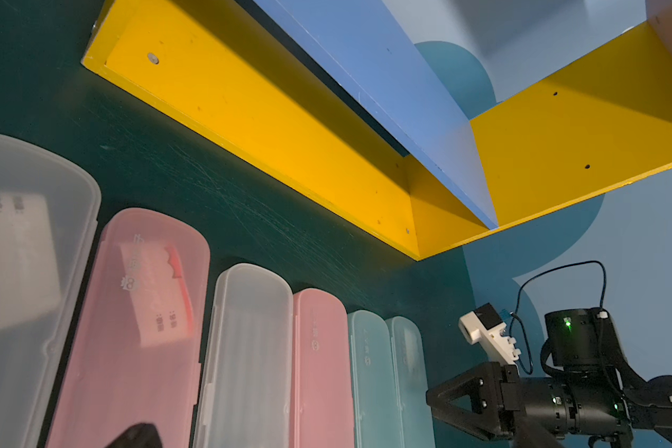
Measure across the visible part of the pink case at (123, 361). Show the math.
Real span ≈ 7.9 cm
Edge pixels: (70, 354), (200, 373)
Apparent span = √((200 - 70)² + (373 - 354)²) = 131 px
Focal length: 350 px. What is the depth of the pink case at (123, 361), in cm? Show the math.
Distance = focal length × real span / apparent span = 350 × 7.9 / 131 = 21.1 cm
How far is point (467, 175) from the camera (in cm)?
48.2
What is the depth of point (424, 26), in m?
0.576
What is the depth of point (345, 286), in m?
0.436
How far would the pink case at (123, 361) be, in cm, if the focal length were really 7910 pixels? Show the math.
Distance = focal length × real span / apparent span = 7910 × 7.9 / 131 = 477.0 cm
